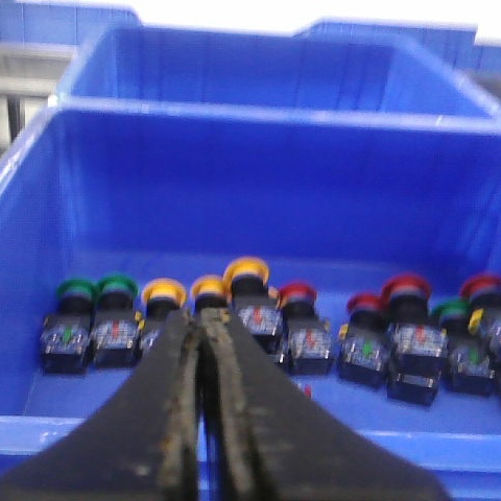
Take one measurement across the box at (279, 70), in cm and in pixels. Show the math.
Physical size ≈ 43.9 cm
Opposite edges: (78, 56), (474, 85)
Size in the image = sqrt((474 - 78)^2 + (85 - 56)^2) = 397 px
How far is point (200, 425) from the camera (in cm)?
11.1
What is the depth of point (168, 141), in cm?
46.1
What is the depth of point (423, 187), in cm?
48.2
